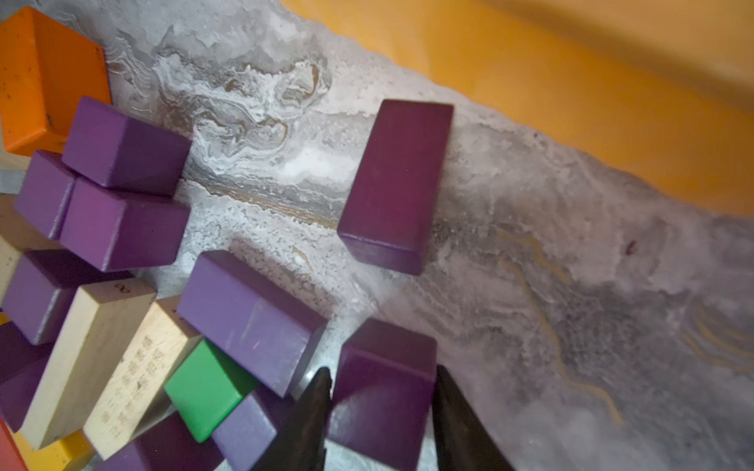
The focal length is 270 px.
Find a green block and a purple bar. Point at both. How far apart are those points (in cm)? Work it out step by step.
Green block: at (207, 387), depth ~ 11.2 cm
Purple bar: at (398, 183), depth ~ 9.2 cm
Offset across the image ~ 11.0 cm
Depth offset = 11.2 - 9.2 = 2.0 cm
Total distance = sqrt(offset across the image**2 + depth offset**2) = sqrt(11.0**2 + 2.0**2) = 11.2 cm
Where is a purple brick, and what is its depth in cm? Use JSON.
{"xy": [383, 392], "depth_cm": 8.0}
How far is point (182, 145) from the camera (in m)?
0.129
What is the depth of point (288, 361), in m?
0.103
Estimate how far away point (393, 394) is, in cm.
8.0
